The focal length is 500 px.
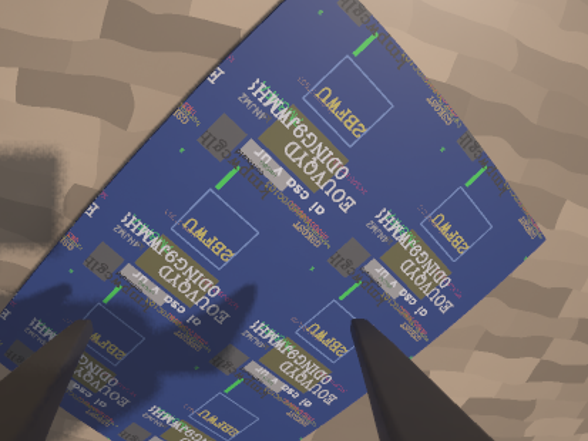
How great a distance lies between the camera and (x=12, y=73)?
0.154 metres

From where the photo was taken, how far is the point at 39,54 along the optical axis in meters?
0.153

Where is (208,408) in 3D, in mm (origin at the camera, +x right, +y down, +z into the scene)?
(-35, 80, 199)

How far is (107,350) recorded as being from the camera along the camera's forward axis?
0.602 ft

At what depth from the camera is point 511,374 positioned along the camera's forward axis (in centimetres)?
23.3

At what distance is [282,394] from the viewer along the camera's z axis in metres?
0.200

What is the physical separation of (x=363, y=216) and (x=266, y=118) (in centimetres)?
4.8

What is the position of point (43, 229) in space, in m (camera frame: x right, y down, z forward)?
(-0.097, 0.004, 0.178)

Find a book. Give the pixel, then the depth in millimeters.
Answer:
(271, 246), 173 millimeters

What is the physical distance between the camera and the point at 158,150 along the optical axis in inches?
6.15

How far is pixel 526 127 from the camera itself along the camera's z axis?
0.183 m

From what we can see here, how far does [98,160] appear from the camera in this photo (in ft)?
0.559
